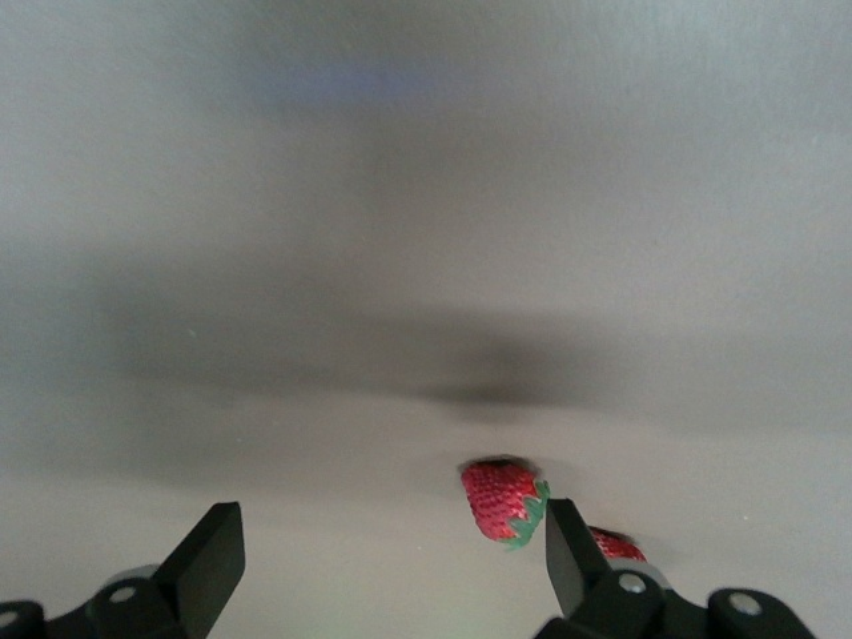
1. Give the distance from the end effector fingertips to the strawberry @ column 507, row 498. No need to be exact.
Approx. 6 cm.
